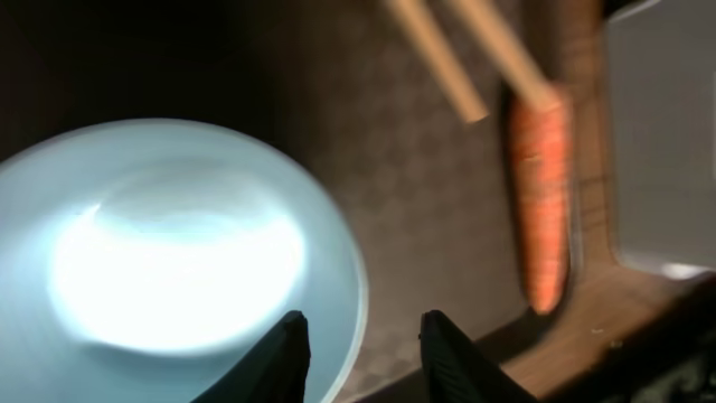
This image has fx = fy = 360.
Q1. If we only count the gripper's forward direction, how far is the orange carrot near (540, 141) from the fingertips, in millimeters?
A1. 100 mm

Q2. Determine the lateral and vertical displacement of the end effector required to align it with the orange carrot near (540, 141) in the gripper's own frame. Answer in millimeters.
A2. 88 mm right, then 21 mm up

